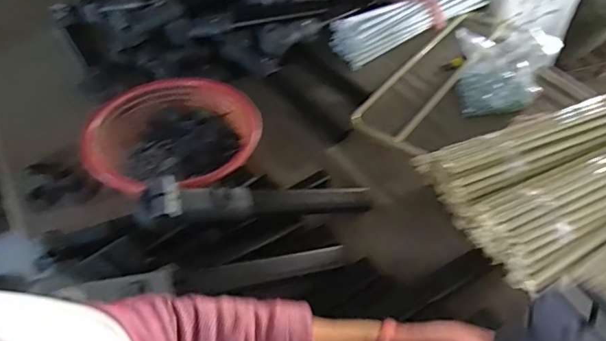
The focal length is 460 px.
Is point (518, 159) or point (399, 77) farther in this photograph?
point (399, 77)

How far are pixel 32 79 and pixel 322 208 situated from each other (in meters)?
0.734

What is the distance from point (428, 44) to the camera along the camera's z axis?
127.4cm

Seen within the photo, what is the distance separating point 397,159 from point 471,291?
32.9 cm

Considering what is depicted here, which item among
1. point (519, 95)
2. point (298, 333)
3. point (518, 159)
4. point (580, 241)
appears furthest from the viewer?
point (519, 95)

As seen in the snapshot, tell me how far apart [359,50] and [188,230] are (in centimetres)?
67.4

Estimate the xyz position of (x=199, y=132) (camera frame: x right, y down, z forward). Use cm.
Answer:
(-21.2, -8.0, 98.5)

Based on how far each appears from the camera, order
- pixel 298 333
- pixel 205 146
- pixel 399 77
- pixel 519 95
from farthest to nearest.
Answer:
pixel 399 77, pixel 519 95, pixel 205 146, pixel 298 333

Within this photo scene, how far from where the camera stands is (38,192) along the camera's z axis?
920 millimetres

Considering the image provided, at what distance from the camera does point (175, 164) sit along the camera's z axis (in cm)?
93.2

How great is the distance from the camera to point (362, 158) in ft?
3.134

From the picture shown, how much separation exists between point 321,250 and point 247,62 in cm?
55.9

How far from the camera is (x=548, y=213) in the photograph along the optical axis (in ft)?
2.462

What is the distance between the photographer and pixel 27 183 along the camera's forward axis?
921 mm

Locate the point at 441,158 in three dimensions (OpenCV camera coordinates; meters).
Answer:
(0.263, -0.023, 0.845)

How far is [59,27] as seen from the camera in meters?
1.256

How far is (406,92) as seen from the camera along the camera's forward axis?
1.138m

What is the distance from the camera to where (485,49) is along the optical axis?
1.165m

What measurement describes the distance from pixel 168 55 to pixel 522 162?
833mm

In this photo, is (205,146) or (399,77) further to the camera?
(399,77)

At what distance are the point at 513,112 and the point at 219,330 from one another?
92.7 cm

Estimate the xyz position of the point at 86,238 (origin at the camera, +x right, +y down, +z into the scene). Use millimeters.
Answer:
(-337, 107, 767)

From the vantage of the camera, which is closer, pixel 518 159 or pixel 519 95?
pixel 518 159
